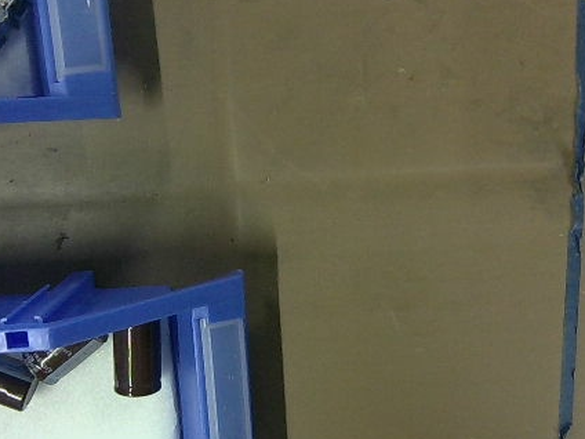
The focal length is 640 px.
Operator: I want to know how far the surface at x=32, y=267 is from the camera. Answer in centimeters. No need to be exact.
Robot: 43 cm
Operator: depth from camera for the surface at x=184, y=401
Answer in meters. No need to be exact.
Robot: 0.42 m
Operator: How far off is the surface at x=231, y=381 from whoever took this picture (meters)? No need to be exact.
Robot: 0.39 m
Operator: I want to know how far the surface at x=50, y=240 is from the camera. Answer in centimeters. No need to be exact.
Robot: 43 cm
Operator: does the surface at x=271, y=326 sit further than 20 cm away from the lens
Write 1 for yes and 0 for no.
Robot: 1
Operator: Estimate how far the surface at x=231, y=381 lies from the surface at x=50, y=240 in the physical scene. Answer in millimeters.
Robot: 157 mm
